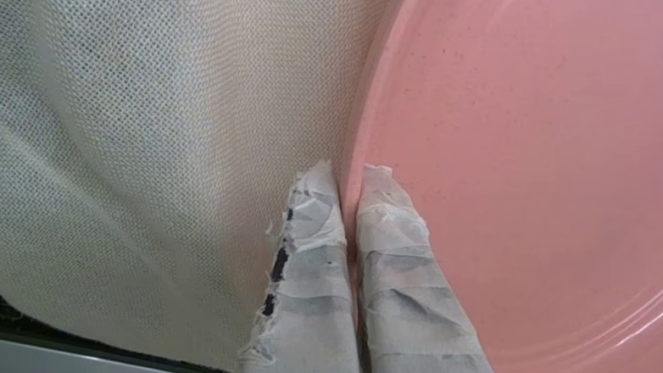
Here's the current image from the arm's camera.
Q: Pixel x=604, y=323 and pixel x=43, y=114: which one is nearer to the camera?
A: Pixel x=43, y=114
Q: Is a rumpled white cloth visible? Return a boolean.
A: True
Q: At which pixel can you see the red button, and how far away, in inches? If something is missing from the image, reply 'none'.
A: none
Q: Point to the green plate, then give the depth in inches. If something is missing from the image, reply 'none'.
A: none
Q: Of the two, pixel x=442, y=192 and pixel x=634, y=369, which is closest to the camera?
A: Pixel x=442, y=192
